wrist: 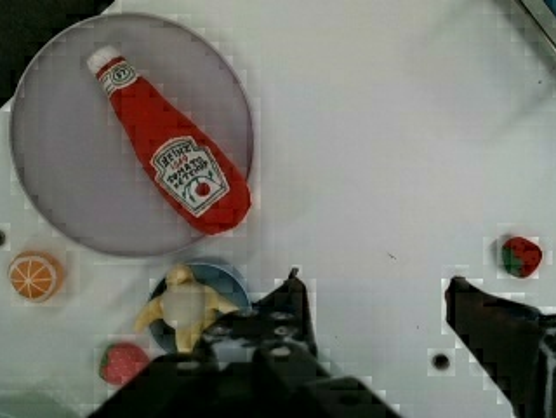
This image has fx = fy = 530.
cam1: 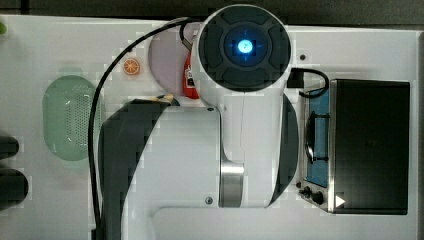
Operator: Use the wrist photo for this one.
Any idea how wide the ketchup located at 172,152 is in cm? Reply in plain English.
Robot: Something like 5.6 centimetres.
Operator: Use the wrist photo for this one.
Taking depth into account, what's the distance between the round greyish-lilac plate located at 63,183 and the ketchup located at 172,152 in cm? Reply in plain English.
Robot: I get 14.1 centimetres.
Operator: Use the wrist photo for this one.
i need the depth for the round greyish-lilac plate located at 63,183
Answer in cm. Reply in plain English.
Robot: Close to 53.7 centimetres.
